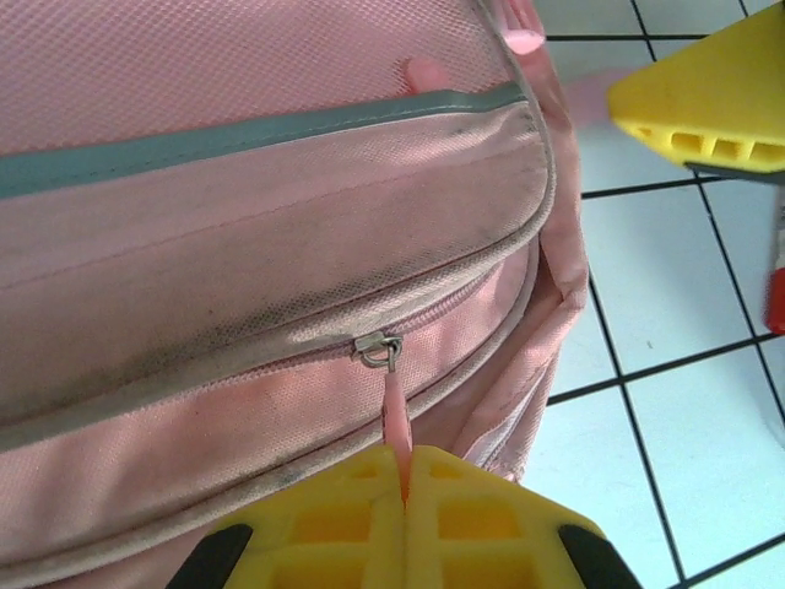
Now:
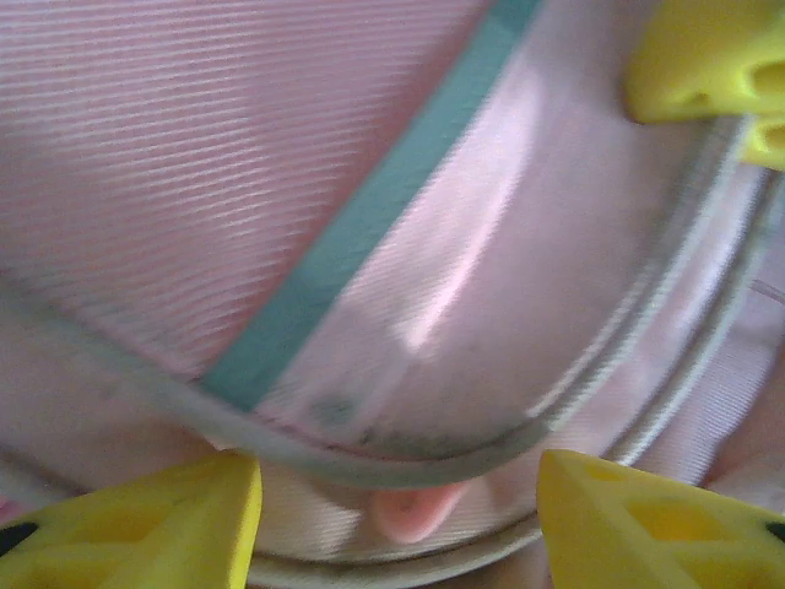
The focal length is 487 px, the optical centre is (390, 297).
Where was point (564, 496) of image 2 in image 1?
on the gripper
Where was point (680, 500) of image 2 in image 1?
on the gripper
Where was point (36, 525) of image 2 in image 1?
on the gripper
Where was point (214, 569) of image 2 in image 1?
on the gripper
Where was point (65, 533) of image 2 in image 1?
on the gripper
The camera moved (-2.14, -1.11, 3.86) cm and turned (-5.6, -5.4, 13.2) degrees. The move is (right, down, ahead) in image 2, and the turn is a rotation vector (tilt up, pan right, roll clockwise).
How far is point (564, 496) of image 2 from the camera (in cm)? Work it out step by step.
Match in image 1: it moves with the camera, so can't triangulate
Depth ~ 8.2 cm
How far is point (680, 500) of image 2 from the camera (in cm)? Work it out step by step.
Match in image 1: it moves with the camera, so can't triangulate
Depth ~ 7.2 cm
